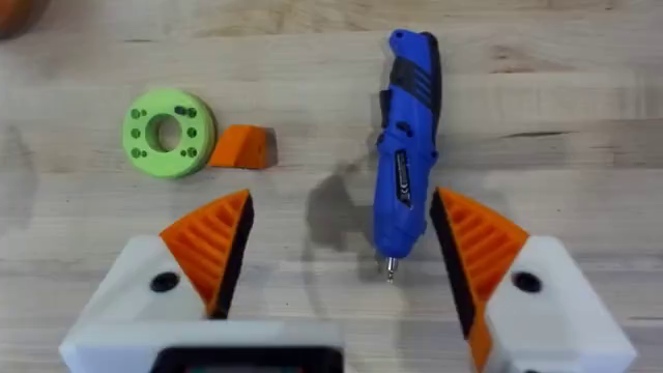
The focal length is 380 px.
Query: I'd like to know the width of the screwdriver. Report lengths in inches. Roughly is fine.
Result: 2
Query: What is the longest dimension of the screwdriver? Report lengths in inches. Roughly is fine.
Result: 8
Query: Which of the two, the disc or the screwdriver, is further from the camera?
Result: disc
